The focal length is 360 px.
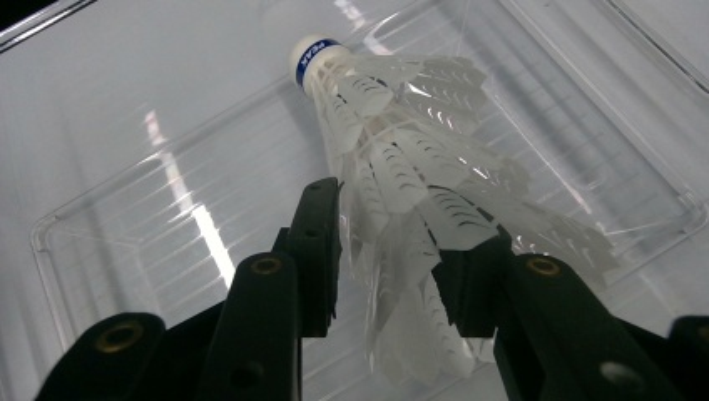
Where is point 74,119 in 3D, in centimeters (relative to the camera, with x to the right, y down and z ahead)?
(-14.8, -4.3, 19.0)

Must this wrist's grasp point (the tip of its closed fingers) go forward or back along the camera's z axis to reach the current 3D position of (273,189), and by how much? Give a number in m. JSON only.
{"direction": "forward", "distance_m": 0.052}

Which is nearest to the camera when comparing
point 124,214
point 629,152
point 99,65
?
point 629,152

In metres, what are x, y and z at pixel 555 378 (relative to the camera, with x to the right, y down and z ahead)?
(0.029, 0.026, 0.053)

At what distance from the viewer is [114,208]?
0.17 meters

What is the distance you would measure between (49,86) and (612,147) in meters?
0.28

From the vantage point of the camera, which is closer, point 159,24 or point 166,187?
point 166,187

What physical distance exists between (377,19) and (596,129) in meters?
0.12

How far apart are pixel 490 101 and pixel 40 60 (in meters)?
0.24

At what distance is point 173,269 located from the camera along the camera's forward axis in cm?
16.0

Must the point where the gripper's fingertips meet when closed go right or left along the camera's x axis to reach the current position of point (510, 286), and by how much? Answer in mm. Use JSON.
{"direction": "right", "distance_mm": 22}

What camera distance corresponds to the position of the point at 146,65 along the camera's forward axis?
7.63 inches

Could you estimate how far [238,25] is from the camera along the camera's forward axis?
19.3 cm

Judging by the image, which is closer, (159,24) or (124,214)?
(124,214)

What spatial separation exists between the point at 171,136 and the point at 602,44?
20.9cm

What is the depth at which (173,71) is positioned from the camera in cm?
19.1

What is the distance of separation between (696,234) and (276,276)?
0.533ft

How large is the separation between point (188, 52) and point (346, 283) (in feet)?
0.49

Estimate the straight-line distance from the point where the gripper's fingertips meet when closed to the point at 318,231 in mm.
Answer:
37

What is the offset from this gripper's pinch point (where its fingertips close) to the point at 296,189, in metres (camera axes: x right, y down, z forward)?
(-0.034, -0.011, 0.051)

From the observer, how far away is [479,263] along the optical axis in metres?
0.07

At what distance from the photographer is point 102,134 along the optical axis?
0.609 feet

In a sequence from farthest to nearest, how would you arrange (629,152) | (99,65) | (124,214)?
(99,65)
(124,214)
(629,152)

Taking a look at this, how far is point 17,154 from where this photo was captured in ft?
0.62

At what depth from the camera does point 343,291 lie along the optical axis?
148 millimetres

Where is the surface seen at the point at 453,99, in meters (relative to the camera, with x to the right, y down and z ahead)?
(0.041, -0.041, 0.148)

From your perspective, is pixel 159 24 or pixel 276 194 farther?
pixel 159 24
